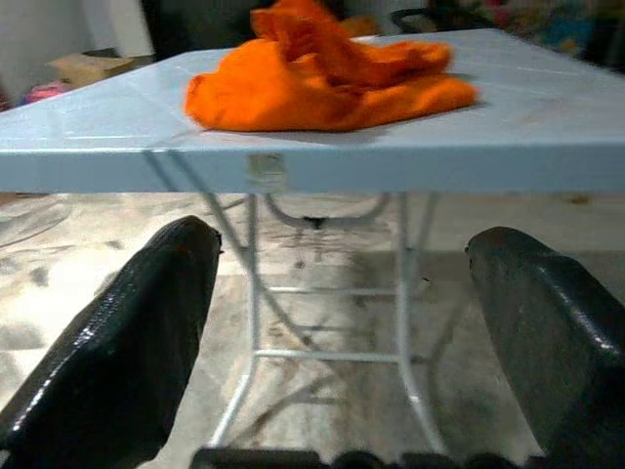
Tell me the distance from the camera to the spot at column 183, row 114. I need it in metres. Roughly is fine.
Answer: 0.42
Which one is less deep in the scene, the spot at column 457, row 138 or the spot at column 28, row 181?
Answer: spot at column 457, row 138
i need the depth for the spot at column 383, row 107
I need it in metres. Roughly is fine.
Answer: 0.34
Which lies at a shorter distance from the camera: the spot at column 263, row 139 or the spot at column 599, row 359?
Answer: spot at column 599, row 359
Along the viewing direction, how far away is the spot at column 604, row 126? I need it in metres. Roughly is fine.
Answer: 0.30
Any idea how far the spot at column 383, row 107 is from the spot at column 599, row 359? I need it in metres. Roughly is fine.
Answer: 0.31
